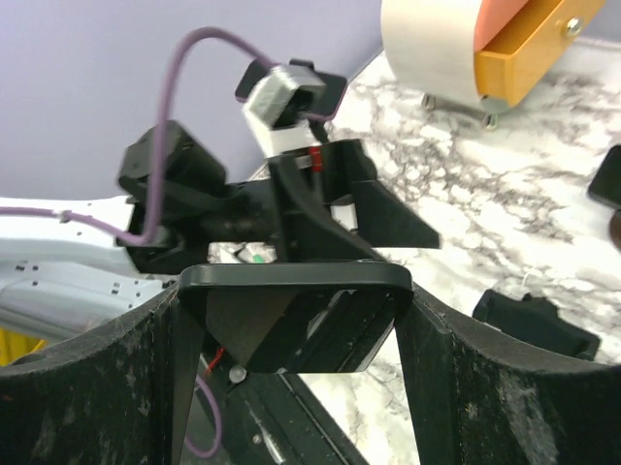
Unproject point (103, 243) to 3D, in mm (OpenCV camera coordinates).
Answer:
(-194, 8, 349)

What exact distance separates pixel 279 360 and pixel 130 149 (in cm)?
23.8

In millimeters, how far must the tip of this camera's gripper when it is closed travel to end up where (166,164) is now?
181

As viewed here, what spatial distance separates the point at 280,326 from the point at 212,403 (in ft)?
1.731

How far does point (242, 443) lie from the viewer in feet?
1.760

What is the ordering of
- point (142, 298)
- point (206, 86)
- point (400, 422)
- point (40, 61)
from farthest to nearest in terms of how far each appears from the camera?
point (206, 86)
point (40, 61)
point (142, 298)
point (400, 422)

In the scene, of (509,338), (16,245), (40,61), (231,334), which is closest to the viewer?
(509,338)

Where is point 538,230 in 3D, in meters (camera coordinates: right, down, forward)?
(0.303, -0.007, 0.508)

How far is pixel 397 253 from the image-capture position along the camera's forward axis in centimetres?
58.3

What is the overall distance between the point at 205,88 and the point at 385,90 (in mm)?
359

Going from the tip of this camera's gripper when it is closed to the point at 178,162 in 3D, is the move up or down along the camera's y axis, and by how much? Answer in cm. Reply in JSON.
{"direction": "up", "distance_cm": 7.4}

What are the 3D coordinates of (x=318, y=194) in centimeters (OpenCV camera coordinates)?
(0.4, -3.3, 30.9)

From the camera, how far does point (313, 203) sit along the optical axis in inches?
9.74

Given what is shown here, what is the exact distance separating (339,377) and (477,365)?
488 mm

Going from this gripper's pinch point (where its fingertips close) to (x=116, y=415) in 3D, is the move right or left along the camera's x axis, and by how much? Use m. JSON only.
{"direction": "left", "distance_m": 0.036}

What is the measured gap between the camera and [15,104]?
558 millimetres

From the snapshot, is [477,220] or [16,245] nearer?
[16,245]

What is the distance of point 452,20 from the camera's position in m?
0.475

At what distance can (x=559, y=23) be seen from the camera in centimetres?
47.1

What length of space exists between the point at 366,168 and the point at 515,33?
35.0 centimetres

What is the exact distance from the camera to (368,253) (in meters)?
0.244

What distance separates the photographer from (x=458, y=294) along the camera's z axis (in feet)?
1.679

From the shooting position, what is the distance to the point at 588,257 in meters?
0.465

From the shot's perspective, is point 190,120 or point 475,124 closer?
point 475,124

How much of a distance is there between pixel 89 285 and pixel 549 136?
2.224 ft

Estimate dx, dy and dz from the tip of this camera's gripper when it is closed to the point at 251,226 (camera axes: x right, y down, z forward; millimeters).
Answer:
(-46, -27, 169)
